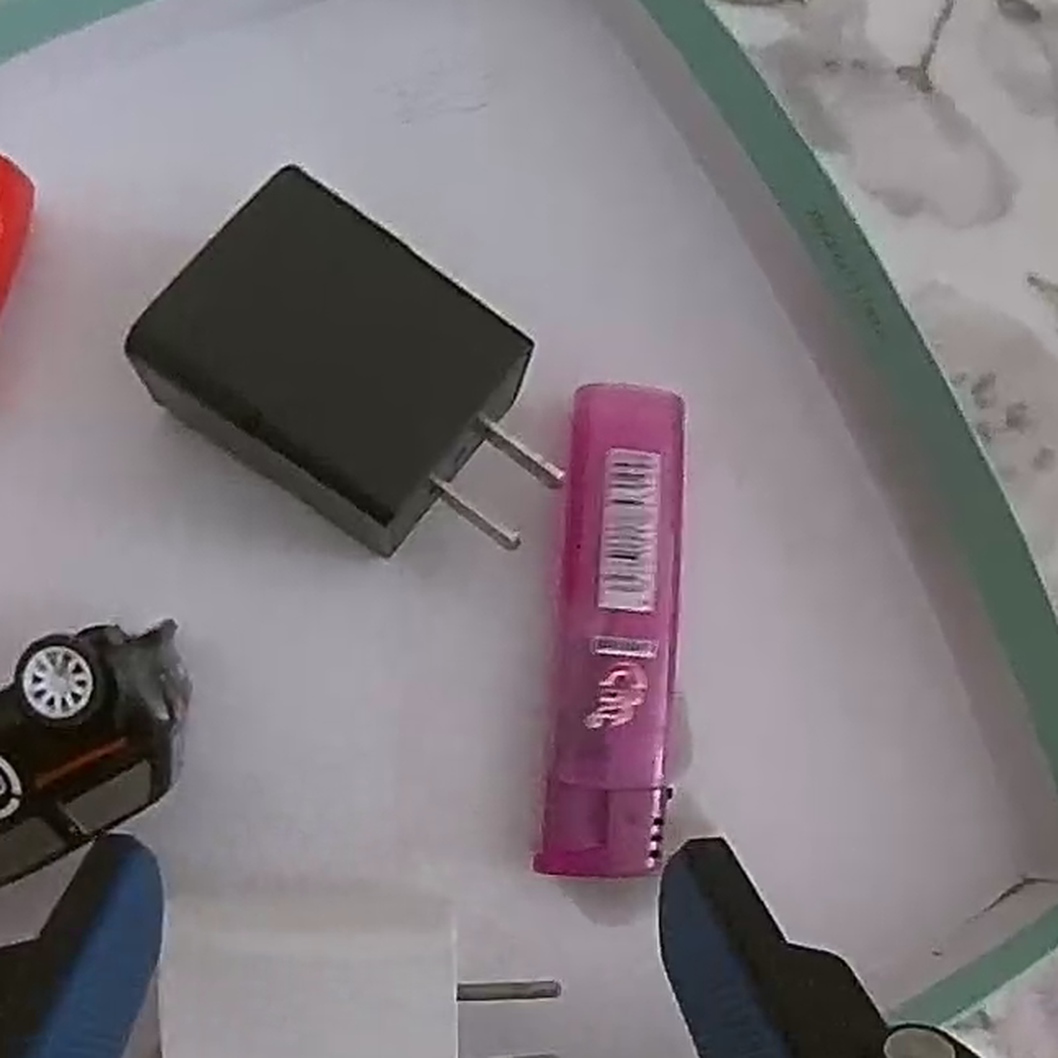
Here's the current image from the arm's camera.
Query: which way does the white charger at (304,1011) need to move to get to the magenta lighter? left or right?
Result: right
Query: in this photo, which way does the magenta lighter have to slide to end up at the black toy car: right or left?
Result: left
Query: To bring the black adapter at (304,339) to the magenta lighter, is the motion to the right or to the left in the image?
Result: right
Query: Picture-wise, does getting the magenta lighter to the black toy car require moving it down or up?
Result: down
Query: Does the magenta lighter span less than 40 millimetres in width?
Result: yep
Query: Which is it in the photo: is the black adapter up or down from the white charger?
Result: up
